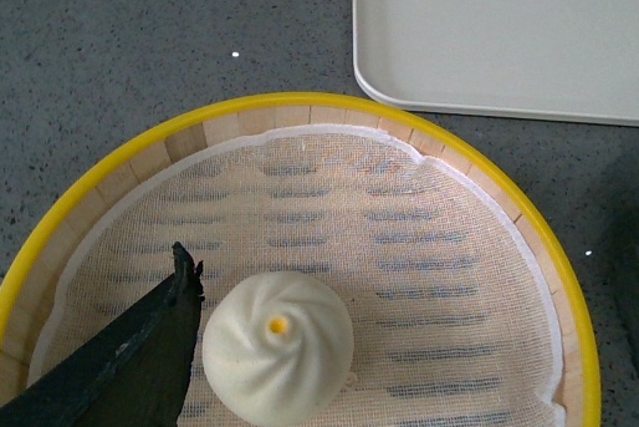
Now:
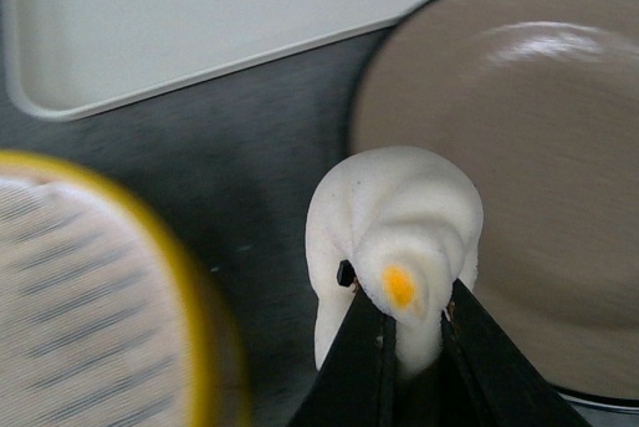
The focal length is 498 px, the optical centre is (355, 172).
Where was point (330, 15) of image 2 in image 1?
[619, 102]
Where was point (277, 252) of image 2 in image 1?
hidden
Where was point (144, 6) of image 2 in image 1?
[459, 38]
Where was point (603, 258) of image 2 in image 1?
out of view
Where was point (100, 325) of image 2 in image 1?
[433, 289]
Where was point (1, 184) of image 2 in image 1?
[383, 141]
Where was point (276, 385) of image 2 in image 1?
hidden
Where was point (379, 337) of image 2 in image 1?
on the gripper
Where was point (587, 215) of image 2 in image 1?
out of view
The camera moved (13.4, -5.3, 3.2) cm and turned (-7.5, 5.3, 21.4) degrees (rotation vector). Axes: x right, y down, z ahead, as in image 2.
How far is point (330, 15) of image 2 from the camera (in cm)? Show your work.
Match in image 1: (619, 102)
Lens distortion: small
Corrected for the turn = (619, 102) rotated by (7.5, -5.3, -21.4) degrees = (518, -45)
Parallax in x = 518 − 330 = 188 px
Pixels from centre = 518 − 355 = 163 px
Depth = (focal length × move right − pixels from centre × move ahead) ÷ parallax = (498 × 13.4 − 163 × 3.2) ÷ 188 = (6673.2 − 521.6) ÷ 188 = 6151.6 ÷ 188 = 32.7 cm
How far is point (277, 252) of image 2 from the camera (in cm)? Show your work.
Match in image 1: hidden, so can't triangulate
Estimated depth ≈ 25.0 cm
